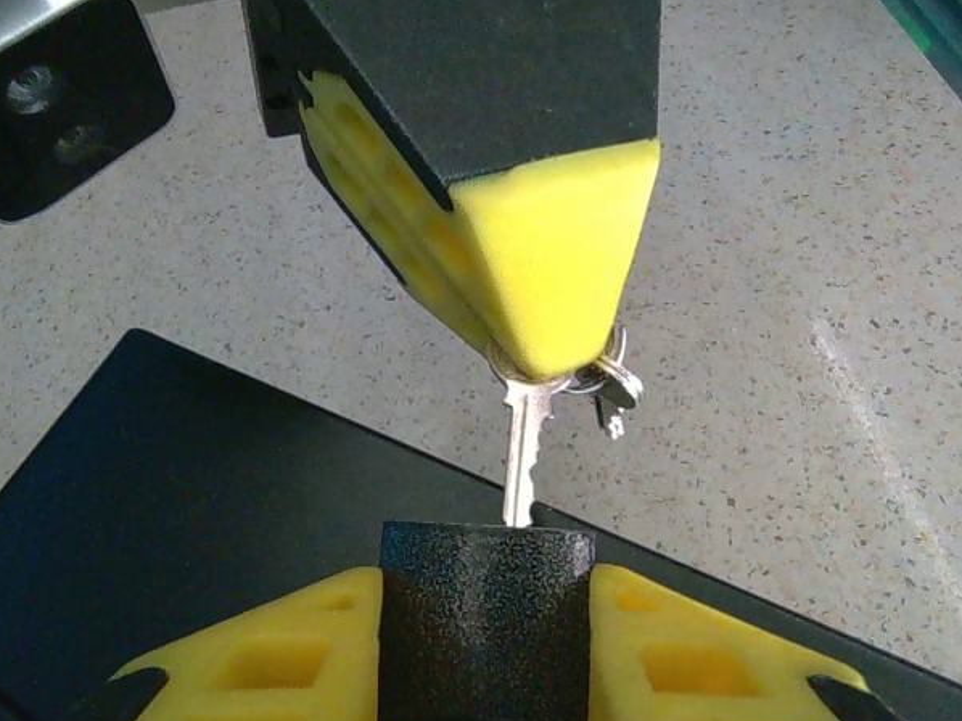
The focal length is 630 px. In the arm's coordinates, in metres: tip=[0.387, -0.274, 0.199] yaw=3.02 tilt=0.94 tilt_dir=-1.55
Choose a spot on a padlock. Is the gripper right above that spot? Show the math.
Padlock: pixel (489, 623)
Going straight down, the gripper lands at: (483, 609)
Offset right in the picture ≈ 0.002 m
Offset up in the picture ≈ -0.003 m
Picture right, in the arm's axes = (cos(yaw), sin(yaw)) = (cos(3.02), sin(3.02)) = (-0.993, 0.121)
Picture up, in the arm's axes = (-sin(yaw), cos(yaw)) = (-0.121, -0.993)
Move = offset right · picture right + offset up · picture up = 0.002 · (-0.993, 0.121) + (-0.003) · (-0.121, -0.993) = (-0.002, 0.003) m
Goal = tip + move = (0.387, -0.274) + (-0.002, 0.003) = (0.385, -0.271) m
Distance to move = √((-0.002)² + 0.003²) = 0.004 m
Lined up (within 0.02 m)? 0.004 < 0.02, so yes
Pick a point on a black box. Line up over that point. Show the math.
Black box: pixel (171, 527)
Going straight down, the gripper lands at: (483, 609)
Offset right in the picture ≈ -0.062 m
Offset up in the picture ≈ 0.017 m
Picture right, in the arm's axes = (cos(yaw), sin(yaw)) = (cos(3.02), sin(3.02)) = (-0.993, 0.121)
Picture up, in the arm's axes = (-sin(yaw), cos(yaw)) = (-0.121, -0.993)
Move = offset right · picture right + offset up · picture up = -0.062 · (-0.993, 0.121) + 0.017 · (-0.121, -0.993) = (0.060, -0.024) m
Goal = tip + move = (0.387, -0.274) + (0.060, -0.024) = (0.447, -0.298) m
Distance to move = √(0.060² + (-0.024)²) = 0.065 m
Lined up to begin with (within 0.02 m)? 0.065 ≥ 0.02, so no
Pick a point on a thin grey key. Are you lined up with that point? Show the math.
Thin grey key: pixel (522, 453)
Going straight down, the gripper lands at: (483, 609)
Offset right in the picture ≈ 0.006 m
Offset up in the picture ≈ 0.025 m
Picture right, in the arm's axes = (cos(yaw), sin(yaw)) = (cos(3.02), sin(3.02)) = (-0.993, 0.121)
Picture up, in the arm's axes = (-sin(yaw), cos(yaw)) = (-0.121, -0.993)
Move = offset right · picture right + offset up · picture up = 0.006 · (-0.993, 0.121) + 0.025 · (-0.121, -0.993) = (-0.009, -0.024) m
Goal = tip + move = (0.387, -0.274) + (-0.009, -0.024) = (0.378, -0.298) m
Distance to move = √((-0.009)² + (-0.024)²) = 0.026 m
Lined up (within 0.02 m)? 0.026 ≥ 0.02, so no
